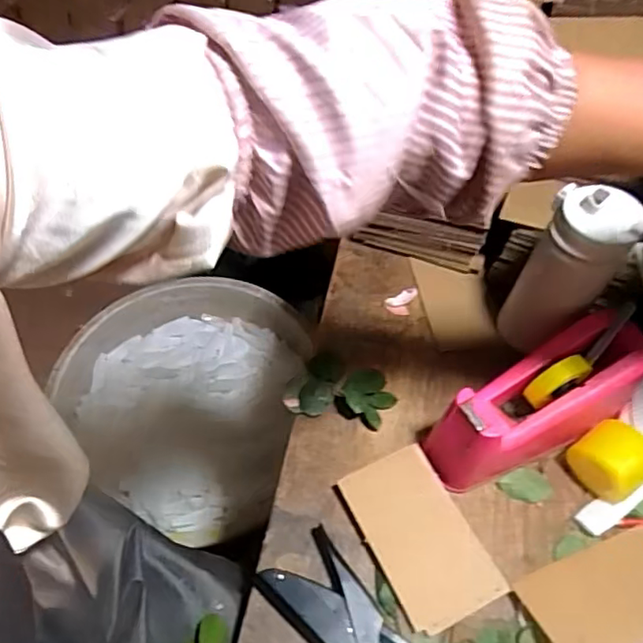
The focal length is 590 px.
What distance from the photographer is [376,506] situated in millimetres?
552

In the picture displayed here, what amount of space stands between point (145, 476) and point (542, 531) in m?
0.703

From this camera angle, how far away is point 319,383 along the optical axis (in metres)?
0.616

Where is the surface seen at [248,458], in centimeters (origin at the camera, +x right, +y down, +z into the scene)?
(-13.4, 24.7, 105.0)

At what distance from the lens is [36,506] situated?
1.219ft

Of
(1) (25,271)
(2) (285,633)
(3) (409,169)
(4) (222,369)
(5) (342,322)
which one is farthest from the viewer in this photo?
(4) (222,369)

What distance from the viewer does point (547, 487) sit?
1.863 feet

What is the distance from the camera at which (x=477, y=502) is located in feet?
1.860

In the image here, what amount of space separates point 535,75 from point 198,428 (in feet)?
3.028

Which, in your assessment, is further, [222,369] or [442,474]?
[222,369]

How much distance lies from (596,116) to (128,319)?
108.0 cm

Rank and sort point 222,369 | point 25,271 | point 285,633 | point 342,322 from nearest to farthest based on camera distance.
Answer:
point 25,271
point 285,633
point 342,322
point 222,369

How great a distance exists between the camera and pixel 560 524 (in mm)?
558

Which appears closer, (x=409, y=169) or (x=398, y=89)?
(x=398, y=89)

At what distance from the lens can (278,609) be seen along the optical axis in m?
0.500

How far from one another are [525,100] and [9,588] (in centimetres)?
34.9

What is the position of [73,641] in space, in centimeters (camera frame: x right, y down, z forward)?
(-17.7, 22.8, 40.2)

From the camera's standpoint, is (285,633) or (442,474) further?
(442,474)

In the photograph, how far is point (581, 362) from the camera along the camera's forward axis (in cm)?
53.5

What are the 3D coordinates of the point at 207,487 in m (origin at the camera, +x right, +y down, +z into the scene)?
(-0.202, 0.293, 1.019)

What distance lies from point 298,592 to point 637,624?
0.872ft

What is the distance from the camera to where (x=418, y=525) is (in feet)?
1.778

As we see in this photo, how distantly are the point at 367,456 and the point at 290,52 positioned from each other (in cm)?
41.3
